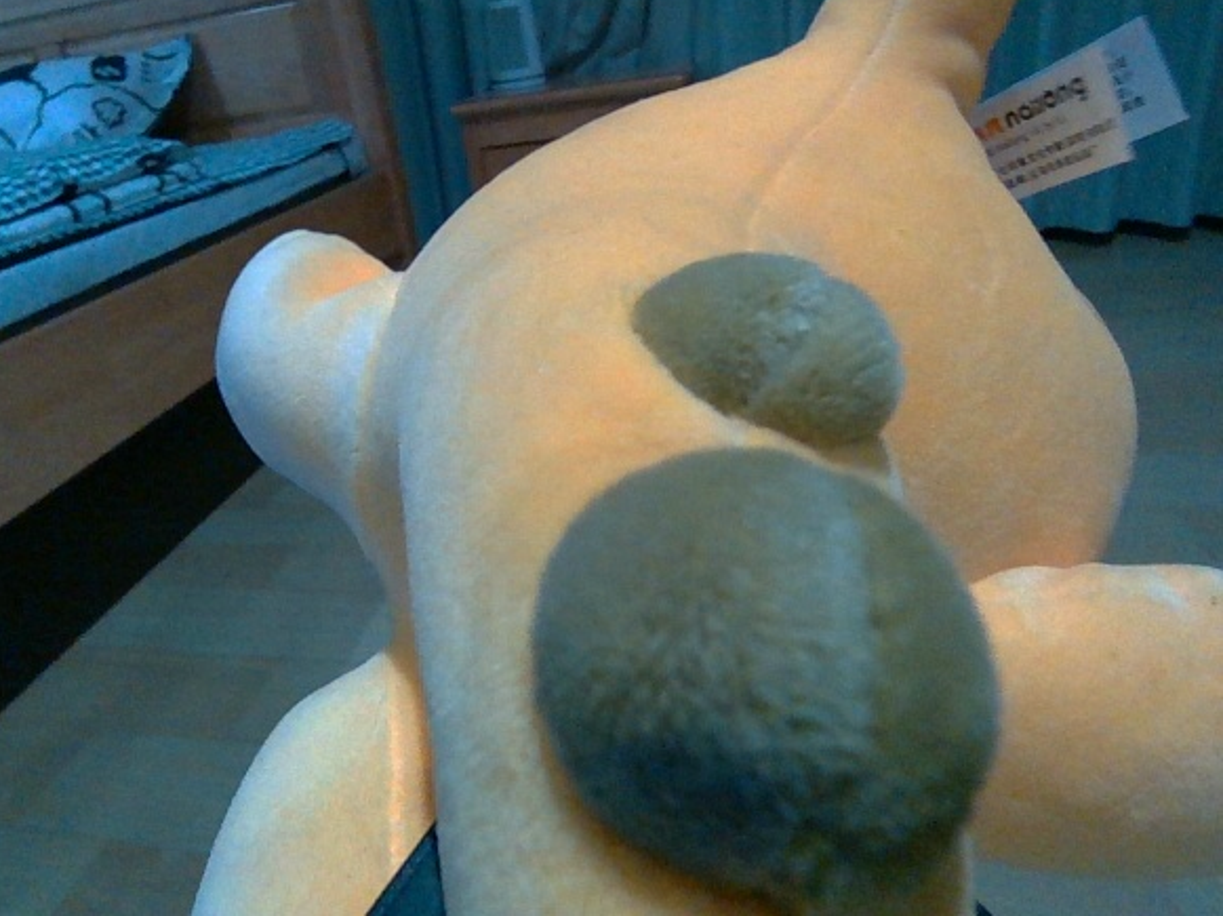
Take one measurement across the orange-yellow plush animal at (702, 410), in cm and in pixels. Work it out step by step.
Physical size ≈ 14.8 cm
Edges: (232, 410), (1133, 410)
Apparent size = 1133 − 232 = 901 px
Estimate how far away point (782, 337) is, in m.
0.069
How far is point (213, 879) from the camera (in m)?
0.110
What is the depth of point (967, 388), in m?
0.109
